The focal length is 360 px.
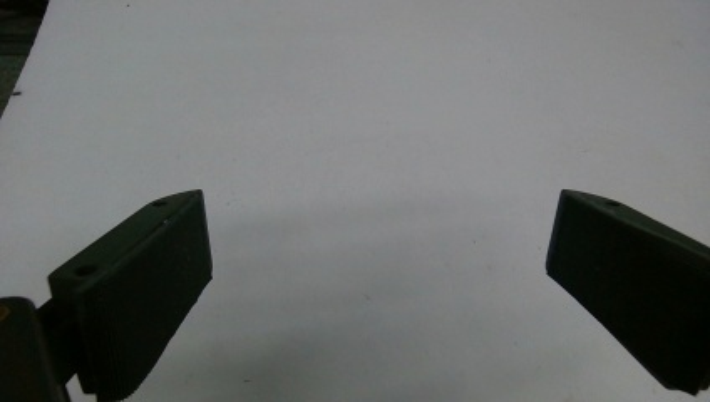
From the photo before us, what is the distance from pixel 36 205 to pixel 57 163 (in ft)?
0.069

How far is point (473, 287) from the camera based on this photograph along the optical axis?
0.484ft

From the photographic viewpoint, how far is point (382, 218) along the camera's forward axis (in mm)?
159

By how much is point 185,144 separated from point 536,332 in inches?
6.72

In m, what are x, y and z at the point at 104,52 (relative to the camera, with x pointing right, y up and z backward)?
(-0.132, 0.079, -0.191)

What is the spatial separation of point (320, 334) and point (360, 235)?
4.3cm

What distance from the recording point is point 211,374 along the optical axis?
0.395 feet

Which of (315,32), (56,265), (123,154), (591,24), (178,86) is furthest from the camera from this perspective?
(591,24)

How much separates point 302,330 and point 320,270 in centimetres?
2.4

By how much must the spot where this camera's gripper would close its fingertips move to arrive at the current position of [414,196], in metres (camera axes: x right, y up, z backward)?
(0.017, 0.008, -0.054)

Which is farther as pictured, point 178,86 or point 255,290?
point 178,86

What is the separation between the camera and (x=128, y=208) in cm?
14.9

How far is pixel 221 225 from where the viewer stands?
5.91 inches

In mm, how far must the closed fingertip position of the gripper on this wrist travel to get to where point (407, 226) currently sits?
48

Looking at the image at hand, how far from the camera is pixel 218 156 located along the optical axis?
167 mm

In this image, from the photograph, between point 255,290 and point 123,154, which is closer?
point 255,290

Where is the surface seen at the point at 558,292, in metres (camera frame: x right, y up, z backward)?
(0.086, -0.038, -0.150)

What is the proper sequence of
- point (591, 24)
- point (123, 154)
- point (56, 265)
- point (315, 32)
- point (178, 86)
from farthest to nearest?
point (591, 24), point (315, 32), point (178, 86), point (123, 154), point (56, 265)

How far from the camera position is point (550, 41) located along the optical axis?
0.804 feet

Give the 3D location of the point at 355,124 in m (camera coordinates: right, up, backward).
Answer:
(0.001, 0.039, -0.185)

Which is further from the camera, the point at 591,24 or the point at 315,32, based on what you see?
the point at 591,24

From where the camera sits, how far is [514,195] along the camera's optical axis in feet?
0.573

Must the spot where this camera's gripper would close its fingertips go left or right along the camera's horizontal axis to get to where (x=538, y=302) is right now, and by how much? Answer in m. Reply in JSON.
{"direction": "right", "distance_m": 0.065}

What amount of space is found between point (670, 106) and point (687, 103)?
0.045ft

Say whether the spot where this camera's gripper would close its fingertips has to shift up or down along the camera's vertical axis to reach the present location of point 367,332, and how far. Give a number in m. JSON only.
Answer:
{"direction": "down", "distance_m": 0.042}

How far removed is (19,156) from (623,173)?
28.9 centimetres

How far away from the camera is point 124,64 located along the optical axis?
0.619 feet
